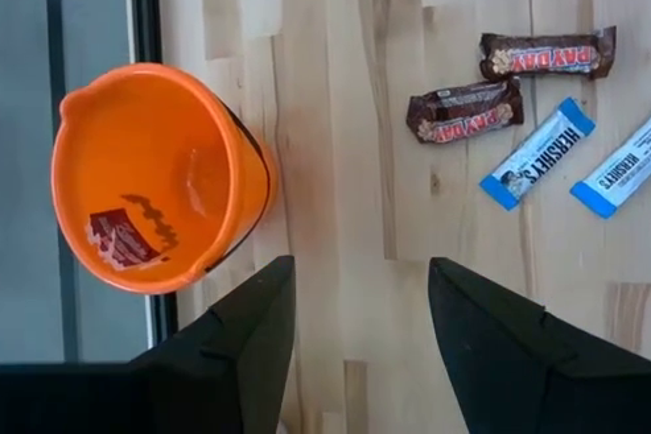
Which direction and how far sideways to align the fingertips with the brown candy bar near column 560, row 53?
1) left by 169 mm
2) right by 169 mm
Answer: 2)
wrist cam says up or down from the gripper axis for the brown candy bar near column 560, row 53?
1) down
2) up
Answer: 2)
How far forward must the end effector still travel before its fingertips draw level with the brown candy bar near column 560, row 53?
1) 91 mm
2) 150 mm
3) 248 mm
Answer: 3)
